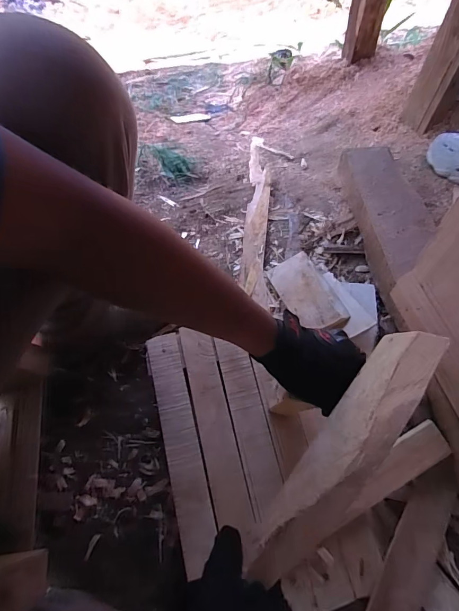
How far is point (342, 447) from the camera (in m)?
0.32
